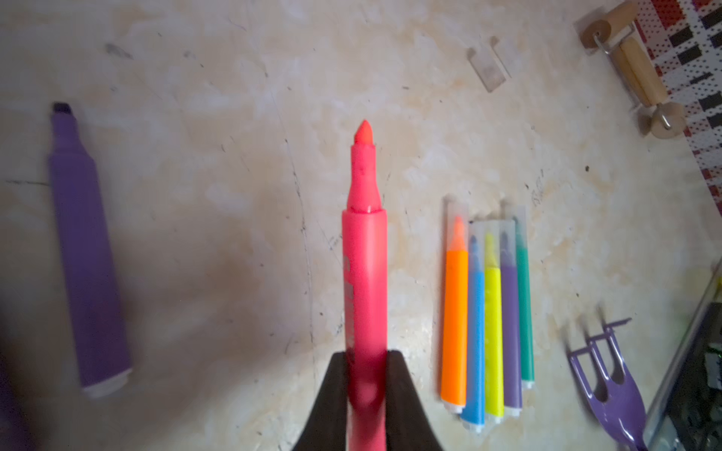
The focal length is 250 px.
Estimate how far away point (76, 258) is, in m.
0.108
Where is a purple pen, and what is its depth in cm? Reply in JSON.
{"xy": [507, 227], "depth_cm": 20.7}
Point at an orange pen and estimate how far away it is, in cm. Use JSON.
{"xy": [457, 210], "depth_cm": 20.2}
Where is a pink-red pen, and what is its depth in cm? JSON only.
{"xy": [364, 223], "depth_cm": 7.7}
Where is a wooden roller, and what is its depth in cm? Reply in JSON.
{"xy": [615, 16], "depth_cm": 31.7}
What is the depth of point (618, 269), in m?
0.275
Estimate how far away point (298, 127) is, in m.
0.166
